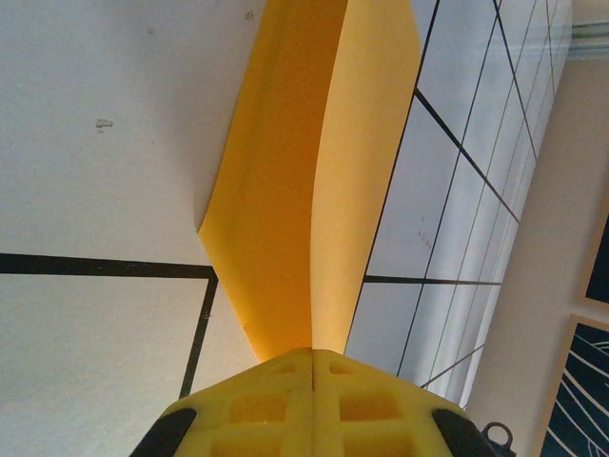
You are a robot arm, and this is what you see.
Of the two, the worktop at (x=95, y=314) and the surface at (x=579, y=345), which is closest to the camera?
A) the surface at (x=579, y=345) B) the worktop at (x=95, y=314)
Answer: B
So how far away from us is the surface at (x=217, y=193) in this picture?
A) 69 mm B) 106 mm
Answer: B
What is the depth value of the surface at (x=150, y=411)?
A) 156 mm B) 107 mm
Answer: B
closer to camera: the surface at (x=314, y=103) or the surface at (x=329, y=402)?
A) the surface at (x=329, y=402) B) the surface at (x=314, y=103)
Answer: A
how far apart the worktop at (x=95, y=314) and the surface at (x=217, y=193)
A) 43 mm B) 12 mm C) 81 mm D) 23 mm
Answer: A
